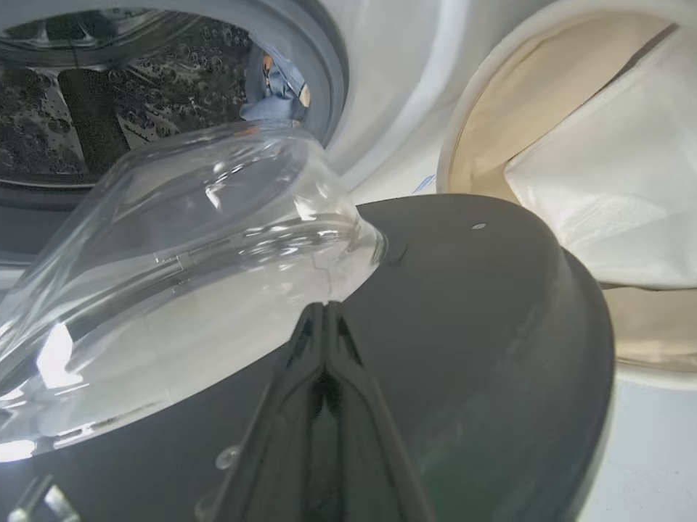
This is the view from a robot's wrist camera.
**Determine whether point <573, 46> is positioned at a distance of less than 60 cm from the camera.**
Yes

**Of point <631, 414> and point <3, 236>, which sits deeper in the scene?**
Point <631, 414> is farther.

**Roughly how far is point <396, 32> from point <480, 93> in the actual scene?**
About 10.9 cm, straight-line.

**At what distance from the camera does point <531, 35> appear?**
Estimated at 24.4 cm.

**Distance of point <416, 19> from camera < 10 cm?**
No

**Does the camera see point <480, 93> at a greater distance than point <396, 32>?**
Yes

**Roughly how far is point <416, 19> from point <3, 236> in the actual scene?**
The distance is about 36.7 cm.

